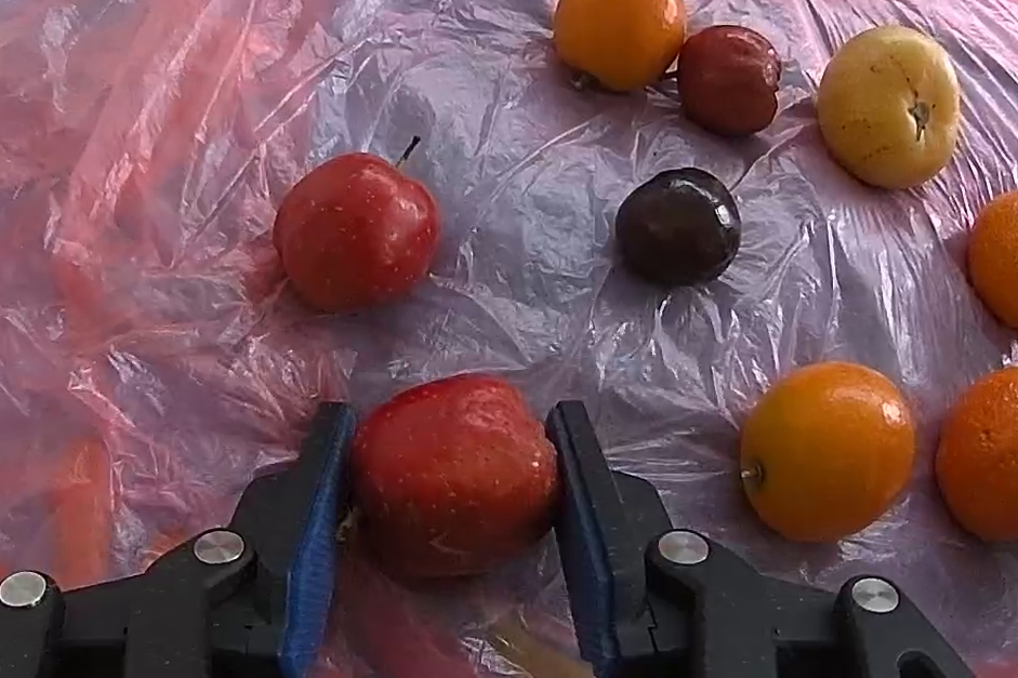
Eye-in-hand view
### Someone behind the camera is looking at the red apple. Which way should they turn their head to see the small dark red fruit at (729, 79), left or right? Format: JSON
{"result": "right"}

### If someone behind the camera can't find the yellow fruit at (889, 106), should I say check to the left or right of the small dark red fruit at (729, 79)? Format: JSON
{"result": "right"}

### If you extend the line from the yellow fruit at (889, 106) through the red apple beyond the red apple, does it keep heading right or left horizontally? Format: JSON
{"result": "left"}

### Sorting objects by depth in ascending order, with depth measured from the camera, which comes first, the yellow fruit at (889, 106) or the red apple? Format: JSON
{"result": "the red apple"}

### Would it be correct to say the red apple sits farther from the lens than the small dark red fruit at (729, 79)? Format: JSON
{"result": "no"}

